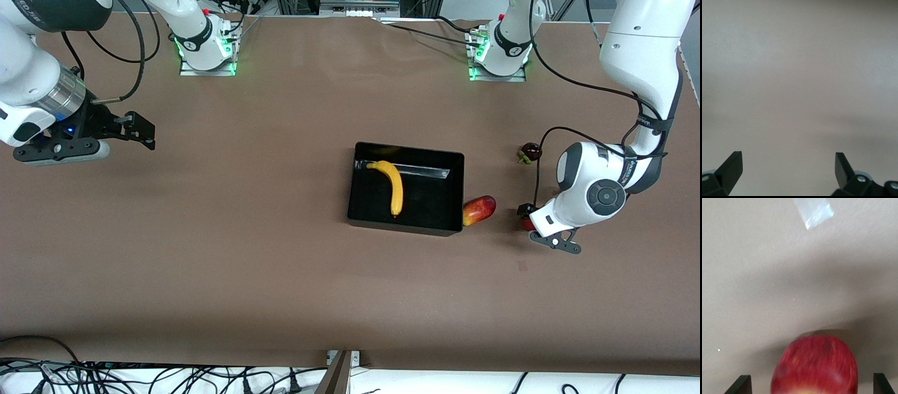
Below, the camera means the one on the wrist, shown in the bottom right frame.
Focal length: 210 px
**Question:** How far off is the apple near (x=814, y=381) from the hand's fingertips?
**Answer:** 3.5 cm from the fingertips.

